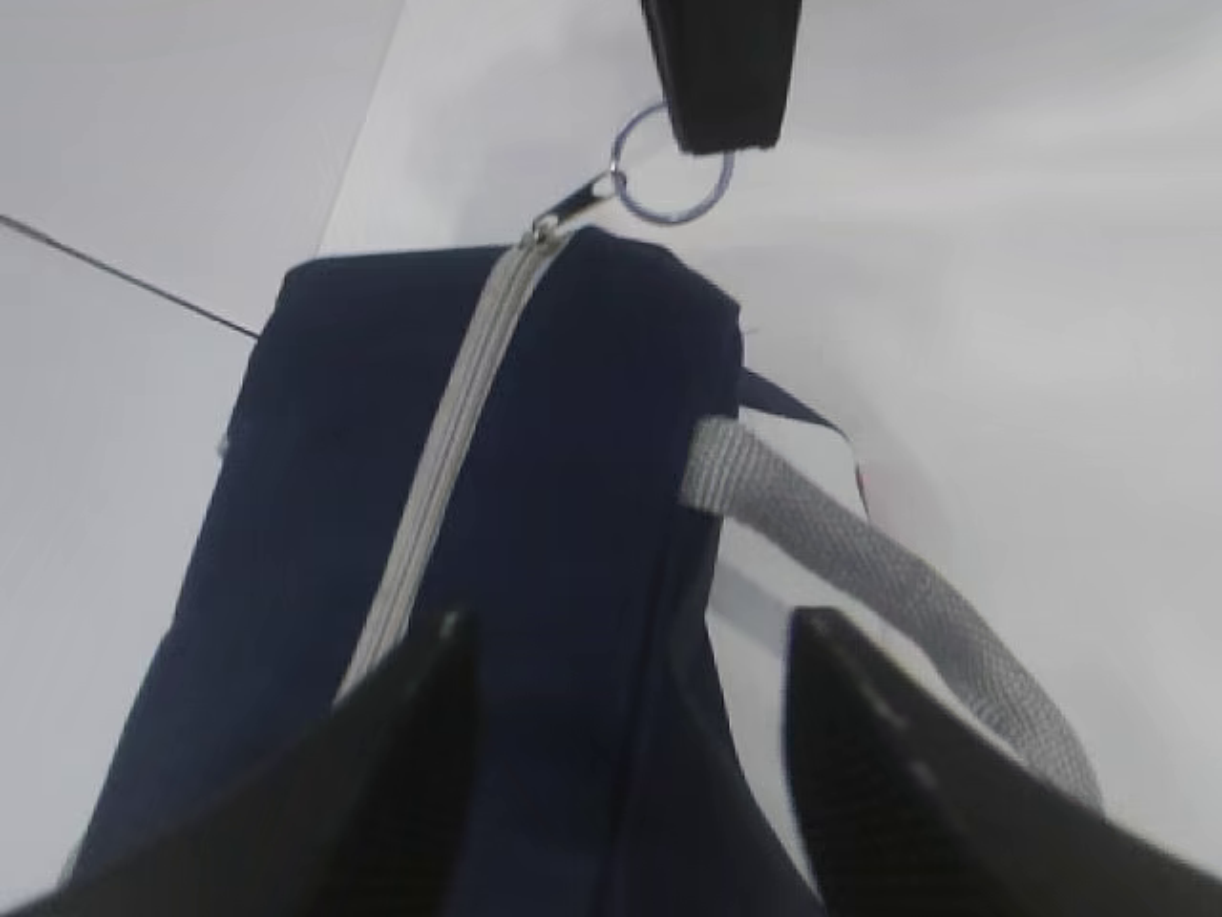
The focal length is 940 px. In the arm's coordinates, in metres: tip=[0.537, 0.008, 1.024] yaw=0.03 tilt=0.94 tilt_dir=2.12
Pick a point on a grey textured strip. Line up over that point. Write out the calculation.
Grey textured strip: pixel (739, 478)
Where the gripper would land: (1047, 778)
Offset right in the picture ≈ -0.003 m
Offset up in the picture ≈ 0.039 m
Picture right, in the arm's axes = (cos(yaw), sin(yaw)) = (cos(0.03), sin(0.03)) = (1.000, 0.030)
Picture up, in the arm's axes = (-sin(yaw), cos(yaw)) = (-0.030, 1.000)
Move = offset right × picture right + offset up × picture up = -0.003 × (1.000, 0.030) + 0.039 × (-0.030, 1.000) = (-0.004, 0.039) m
Goal = tip + move = (0.537, 0.008) + (-0.004, 0.039) = (0.533, 0.047) m
Distance to move = √((-0.004)² + 0.039²) = 0.039 m
Lined up to begin with (within 0.02 m)? 0.039 ≥ 0.02, so no
